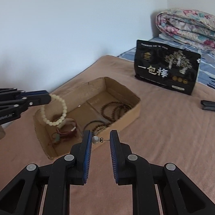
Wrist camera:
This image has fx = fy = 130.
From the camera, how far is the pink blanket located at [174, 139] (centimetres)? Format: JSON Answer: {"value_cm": 27.3}
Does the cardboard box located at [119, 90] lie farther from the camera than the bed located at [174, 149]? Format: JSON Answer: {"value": true}
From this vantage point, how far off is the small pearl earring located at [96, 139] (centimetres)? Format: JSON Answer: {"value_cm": 12.4}
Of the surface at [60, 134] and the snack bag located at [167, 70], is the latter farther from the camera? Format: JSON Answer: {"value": true}
